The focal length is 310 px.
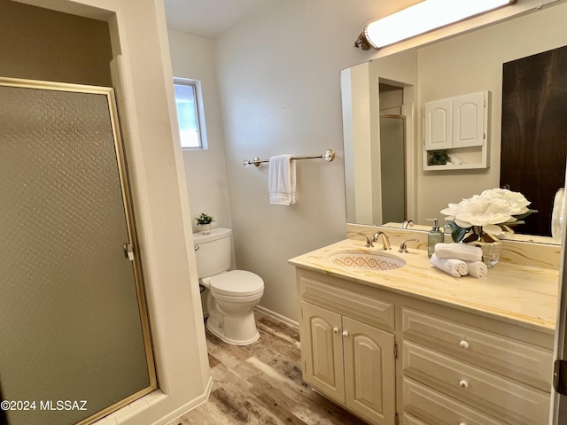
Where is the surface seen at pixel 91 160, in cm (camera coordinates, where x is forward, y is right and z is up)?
(151, -93, 25)

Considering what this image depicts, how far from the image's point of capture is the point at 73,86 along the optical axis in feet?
4.67

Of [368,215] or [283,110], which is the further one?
[283,110]

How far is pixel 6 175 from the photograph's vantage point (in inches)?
53.9

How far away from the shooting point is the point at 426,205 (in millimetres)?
1720

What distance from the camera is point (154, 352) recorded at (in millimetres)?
1735

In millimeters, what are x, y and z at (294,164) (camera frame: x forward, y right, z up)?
(2326, 82, 359)

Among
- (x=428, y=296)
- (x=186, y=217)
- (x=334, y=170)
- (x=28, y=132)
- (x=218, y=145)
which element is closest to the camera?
(x=428, y=296)

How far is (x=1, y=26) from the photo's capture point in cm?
159

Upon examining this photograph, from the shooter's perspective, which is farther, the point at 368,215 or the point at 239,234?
the point at 239,234

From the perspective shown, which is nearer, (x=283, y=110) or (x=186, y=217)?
(x=186, y=217)

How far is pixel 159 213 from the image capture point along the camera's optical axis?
163 centimetres

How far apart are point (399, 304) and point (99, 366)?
1.54 metres

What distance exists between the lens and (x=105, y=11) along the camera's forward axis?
1.41m

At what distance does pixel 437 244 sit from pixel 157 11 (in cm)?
176

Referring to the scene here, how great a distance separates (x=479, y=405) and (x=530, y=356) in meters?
0.28

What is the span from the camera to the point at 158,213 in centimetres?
163

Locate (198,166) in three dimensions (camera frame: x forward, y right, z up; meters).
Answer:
(2.83, -0.77, 0.41)

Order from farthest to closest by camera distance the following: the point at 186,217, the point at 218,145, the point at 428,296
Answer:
1. the point at 218,145
2. the point at 186,217
3. the point at 428,296

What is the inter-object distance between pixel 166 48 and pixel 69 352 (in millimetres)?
1621

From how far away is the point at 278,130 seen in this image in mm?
2443

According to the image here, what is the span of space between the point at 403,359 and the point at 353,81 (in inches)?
60.3

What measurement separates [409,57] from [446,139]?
48cm
